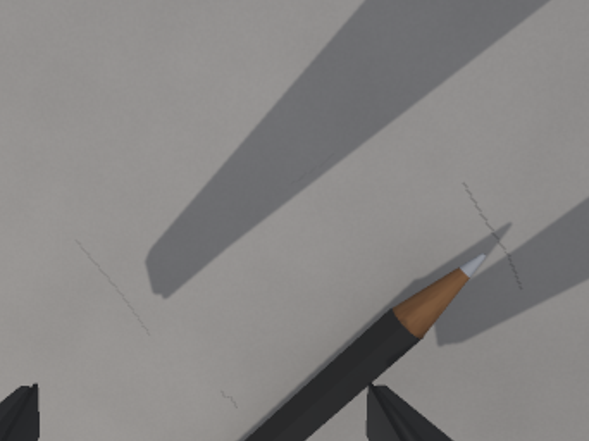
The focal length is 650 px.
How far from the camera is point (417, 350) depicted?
6.12 inches

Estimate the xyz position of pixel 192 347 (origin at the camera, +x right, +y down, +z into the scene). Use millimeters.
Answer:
(-25, 30, 155)

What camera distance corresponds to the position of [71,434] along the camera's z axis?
16.3 centimetres

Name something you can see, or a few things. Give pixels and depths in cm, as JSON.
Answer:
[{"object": "pencil", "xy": [290, 426], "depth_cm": 15.1}]

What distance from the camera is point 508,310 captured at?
152 millimetres

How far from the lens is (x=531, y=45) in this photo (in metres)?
0.13

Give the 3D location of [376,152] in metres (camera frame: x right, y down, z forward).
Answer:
(0.017, -0.014, 0.139)

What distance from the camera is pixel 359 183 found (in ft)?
0.46

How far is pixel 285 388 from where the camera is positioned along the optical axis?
159 millimetres

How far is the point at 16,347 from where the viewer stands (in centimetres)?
15.5

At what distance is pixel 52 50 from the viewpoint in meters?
0.13
